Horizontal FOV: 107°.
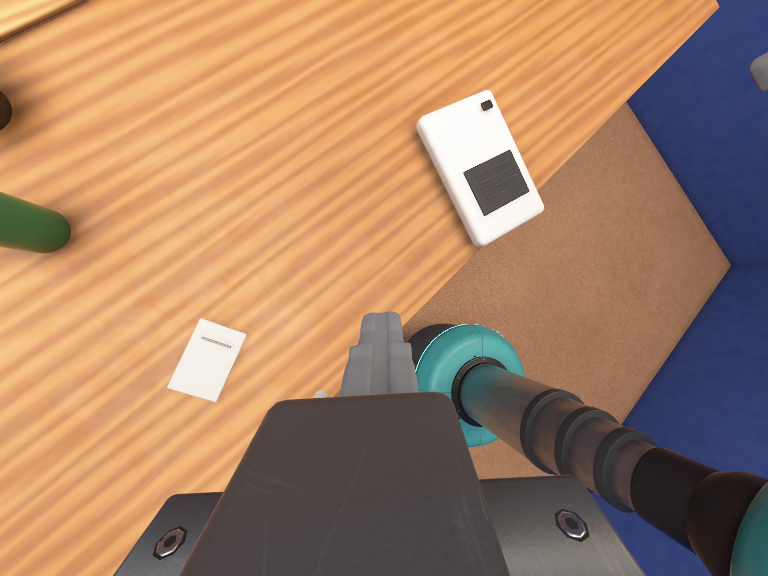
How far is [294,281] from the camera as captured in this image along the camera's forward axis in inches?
14.26

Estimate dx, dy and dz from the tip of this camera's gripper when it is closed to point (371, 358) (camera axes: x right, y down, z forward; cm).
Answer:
(-0.4, 0.7, -5.0)

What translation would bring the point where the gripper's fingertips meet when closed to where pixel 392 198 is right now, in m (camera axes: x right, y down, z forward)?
(0.013, -0.147, 0.232)

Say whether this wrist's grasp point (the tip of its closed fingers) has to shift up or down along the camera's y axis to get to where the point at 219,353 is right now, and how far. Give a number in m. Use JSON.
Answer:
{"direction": "down", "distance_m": 0.055}

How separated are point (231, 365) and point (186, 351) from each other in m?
0.05

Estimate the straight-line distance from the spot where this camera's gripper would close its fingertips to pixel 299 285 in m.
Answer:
0.23

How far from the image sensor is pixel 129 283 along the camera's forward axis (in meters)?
0.32

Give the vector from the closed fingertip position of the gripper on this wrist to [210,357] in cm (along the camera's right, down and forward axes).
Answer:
(-20.1, 5.9, 16.5)

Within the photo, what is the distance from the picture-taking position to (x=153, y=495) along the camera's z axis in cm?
31.6

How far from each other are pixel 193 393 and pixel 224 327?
0.264ft

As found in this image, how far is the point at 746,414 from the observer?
1.16 metres

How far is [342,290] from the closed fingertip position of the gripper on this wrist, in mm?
218

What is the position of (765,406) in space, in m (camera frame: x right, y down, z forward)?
(1.520, 0.472, 1.138)

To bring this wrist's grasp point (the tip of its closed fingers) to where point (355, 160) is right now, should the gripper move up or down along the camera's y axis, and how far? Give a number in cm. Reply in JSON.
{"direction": "up", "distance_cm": 19.5}

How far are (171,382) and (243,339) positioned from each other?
3.40 inches

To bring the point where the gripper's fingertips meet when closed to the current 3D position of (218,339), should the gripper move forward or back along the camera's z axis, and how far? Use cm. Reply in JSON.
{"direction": "forward", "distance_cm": 16.8}

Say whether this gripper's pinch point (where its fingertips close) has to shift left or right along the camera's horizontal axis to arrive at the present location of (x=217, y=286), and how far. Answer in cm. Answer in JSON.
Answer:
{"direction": "left", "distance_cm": 19.7}

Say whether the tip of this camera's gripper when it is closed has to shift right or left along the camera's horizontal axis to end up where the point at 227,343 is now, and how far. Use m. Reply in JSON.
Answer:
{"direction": "left", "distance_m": 0.184}

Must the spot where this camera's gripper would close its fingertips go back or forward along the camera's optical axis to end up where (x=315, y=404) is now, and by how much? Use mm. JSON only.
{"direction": "back", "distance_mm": 120}

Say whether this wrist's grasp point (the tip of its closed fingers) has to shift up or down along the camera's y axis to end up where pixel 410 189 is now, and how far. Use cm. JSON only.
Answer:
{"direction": "up", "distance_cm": 16.2}
